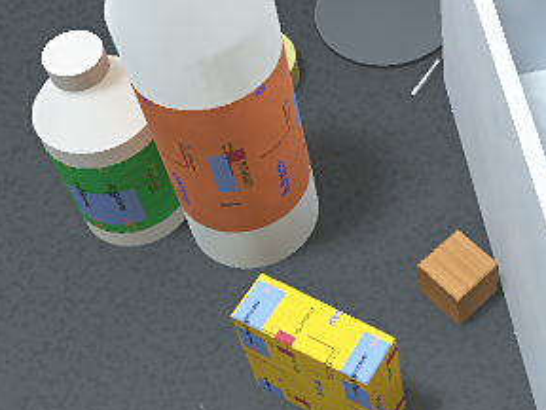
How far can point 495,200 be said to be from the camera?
1.847ft

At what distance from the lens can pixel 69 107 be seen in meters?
0.576

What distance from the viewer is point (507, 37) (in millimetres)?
650

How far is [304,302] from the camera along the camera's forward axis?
0.527 m
